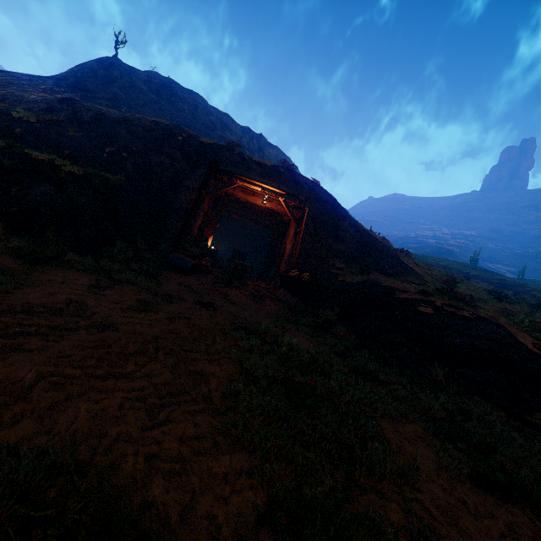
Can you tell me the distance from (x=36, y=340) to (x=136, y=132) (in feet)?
55.5

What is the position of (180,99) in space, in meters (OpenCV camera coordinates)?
(-12.48, -23.73, 37.50)

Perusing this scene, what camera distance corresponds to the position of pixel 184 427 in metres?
2.41

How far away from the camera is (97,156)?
12.8 metres

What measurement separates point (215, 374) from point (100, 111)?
2093 cm

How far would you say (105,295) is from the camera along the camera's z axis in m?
5.35

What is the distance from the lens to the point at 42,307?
3.90 metres

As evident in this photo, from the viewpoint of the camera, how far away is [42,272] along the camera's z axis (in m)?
5.46

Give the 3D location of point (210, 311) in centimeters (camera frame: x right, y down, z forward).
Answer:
(-152, 103, 679)

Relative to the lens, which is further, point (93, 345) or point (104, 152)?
point (104, 152)

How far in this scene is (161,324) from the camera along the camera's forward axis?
482cm

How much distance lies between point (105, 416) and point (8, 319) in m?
2.07

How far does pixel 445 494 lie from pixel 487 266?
305 ft

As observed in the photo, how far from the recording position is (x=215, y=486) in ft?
6.39

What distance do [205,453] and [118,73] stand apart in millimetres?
46501

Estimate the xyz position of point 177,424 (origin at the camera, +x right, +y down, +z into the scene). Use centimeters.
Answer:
(-83, 139, 243)

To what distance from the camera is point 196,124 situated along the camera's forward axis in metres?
37.2

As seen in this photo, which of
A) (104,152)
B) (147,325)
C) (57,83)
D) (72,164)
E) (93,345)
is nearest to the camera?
(93,345)

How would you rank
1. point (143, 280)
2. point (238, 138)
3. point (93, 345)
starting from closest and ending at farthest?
point (93, 345) → point (143, 280) → point (238, 138)

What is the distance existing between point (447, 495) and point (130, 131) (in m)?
19.9

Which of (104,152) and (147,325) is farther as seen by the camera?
(104,152)

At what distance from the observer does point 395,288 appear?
9.99 m

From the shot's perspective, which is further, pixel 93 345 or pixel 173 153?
pixel 173 153
